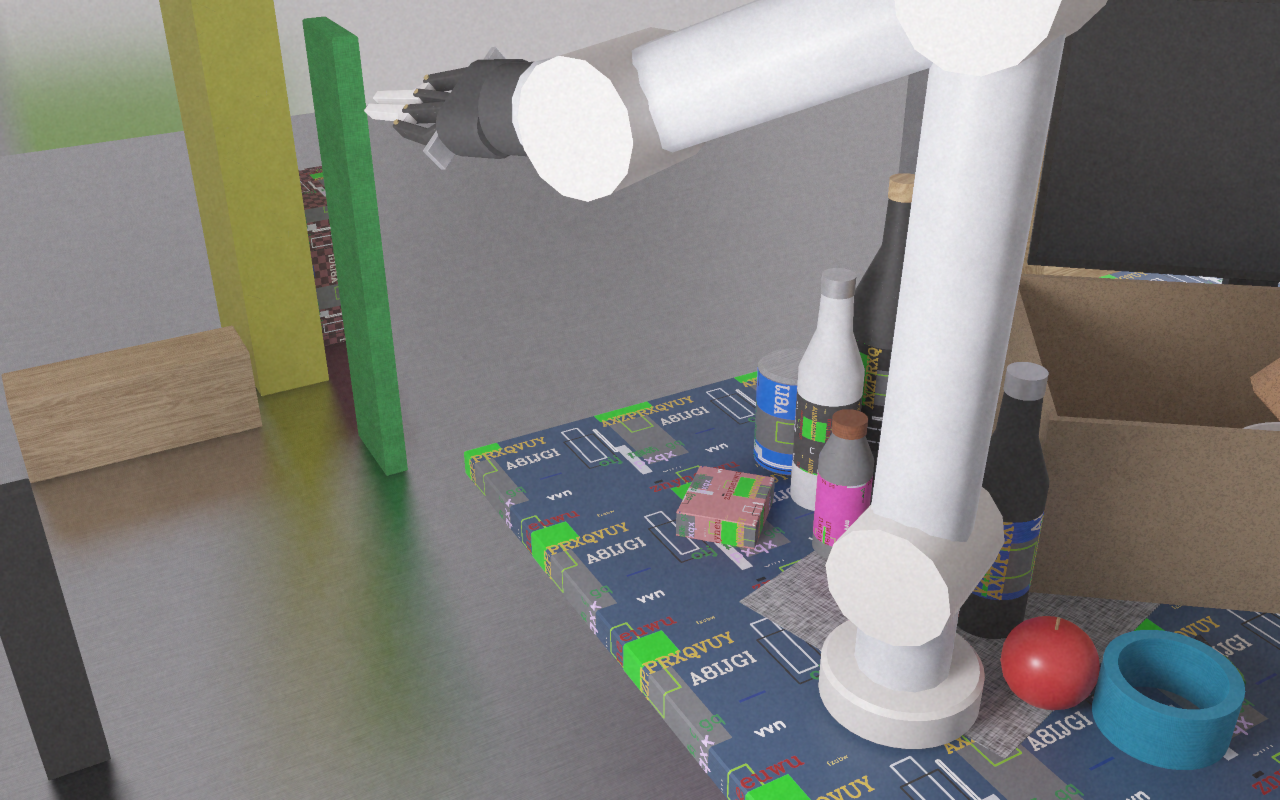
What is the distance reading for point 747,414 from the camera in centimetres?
131.3

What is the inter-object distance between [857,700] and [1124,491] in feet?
0.963

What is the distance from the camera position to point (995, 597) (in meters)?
0.966

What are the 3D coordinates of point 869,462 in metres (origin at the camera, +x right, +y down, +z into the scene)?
(0.198, 0.054, 1.041)

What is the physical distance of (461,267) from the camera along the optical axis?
3.678 m

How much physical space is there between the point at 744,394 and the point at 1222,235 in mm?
592

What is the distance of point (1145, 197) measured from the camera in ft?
4.595

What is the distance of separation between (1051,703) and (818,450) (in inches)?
12.61

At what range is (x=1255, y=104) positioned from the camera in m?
1.330

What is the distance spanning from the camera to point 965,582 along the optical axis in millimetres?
823

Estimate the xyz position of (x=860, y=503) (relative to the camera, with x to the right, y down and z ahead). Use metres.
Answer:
(0.192, 0.090, 1.052)

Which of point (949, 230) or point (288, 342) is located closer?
point (949, 230)

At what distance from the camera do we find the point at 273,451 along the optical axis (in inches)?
107.98

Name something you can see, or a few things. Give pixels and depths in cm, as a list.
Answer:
- bottle (1016,502): 92.1 cm

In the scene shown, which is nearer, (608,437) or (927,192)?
(927,192)

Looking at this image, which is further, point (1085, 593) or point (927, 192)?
point (1085, 593)

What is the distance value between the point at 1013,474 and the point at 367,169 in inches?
66.94

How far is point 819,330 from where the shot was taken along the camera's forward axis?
1.083m
